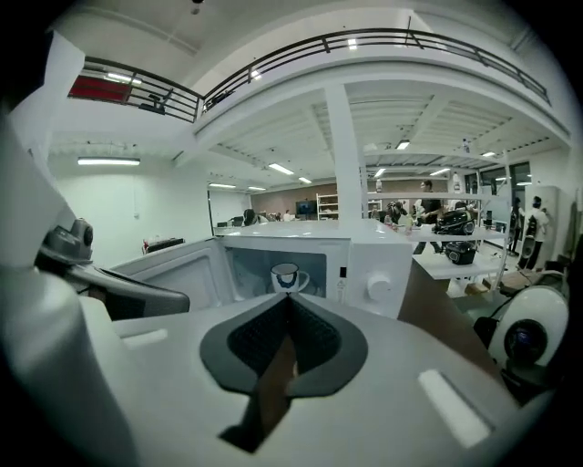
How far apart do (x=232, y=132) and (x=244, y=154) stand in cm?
150.4

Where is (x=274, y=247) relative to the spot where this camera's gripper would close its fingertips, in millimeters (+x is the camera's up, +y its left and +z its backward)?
(18, 28, -174)

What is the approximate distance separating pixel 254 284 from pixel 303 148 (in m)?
3.456

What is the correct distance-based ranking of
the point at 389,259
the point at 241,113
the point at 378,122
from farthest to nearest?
the point at 378,122
the point at 241,113
the point at 389,259

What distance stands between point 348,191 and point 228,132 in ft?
6.223

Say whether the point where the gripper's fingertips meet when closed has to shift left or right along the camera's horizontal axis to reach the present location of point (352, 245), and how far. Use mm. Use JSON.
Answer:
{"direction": "right", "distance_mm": 99}

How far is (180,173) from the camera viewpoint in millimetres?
2730

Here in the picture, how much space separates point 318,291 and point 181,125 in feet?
9.916

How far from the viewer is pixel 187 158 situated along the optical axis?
2.256 meters

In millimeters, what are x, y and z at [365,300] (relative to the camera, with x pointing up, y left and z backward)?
(-116, -123, -199)

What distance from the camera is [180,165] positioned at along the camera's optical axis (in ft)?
8.221

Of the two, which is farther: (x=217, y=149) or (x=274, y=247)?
(x=217, y=149)

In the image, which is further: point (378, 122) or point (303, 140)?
point (303, 140)

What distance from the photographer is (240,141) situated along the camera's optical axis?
8.050ft

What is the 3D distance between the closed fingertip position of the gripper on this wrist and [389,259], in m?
0.163

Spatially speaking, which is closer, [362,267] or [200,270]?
[362,267]

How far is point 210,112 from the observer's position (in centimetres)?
151.6

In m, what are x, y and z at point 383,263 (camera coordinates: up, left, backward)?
(-0.048, -0.134, -0.179)

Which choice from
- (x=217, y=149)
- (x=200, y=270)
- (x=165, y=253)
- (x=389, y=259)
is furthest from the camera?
(x=217, y=149)

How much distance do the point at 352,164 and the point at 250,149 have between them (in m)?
2.652

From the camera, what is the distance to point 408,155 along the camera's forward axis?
39.17 inches

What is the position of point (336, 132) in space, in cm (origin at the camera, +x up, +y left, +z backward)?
(88.9, -40.5, -106.9)

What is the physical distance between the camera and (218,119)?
1.586 metres

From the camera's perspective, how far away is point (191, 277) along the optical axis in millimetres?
268

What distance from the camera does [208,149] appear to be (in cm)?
203.7

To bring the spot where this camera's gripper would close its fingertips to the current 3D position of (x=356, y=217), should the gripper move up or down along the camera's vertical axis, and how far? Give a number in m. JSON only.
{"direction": "up", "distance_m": 0.169}

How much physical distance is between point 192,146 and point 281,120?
1608mm
